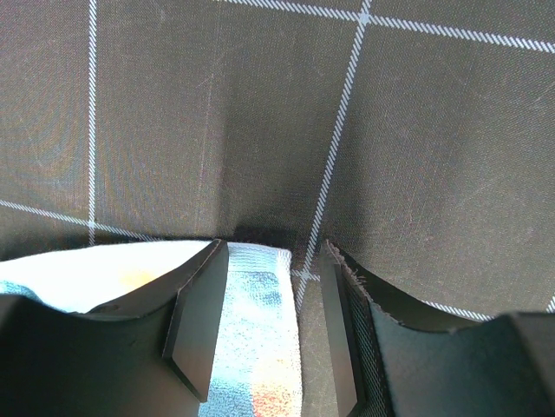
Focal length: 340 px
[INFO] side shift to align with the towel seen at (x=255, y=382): Left: 0.9 cm.
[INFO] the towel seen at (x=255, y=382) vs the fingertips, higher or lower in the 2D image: Lower.
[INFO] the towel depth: 17.4 cm.
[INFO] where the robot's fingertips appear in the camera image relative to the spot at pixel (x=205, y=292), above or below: Above.
